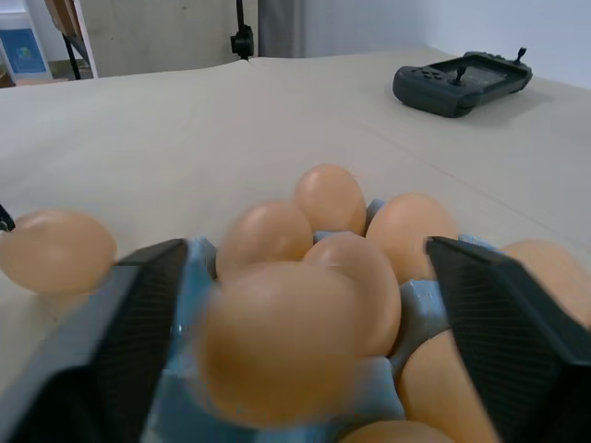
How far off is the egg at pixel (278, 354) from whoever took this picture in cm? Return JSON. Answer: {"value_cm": 8.5}
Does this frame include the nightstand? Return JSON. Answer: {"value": false}
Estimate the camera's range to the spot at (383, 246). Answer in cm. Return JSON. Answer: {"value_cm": 17.6}
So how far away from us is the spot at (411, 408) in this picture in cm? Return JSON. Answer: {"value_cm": 11.8}
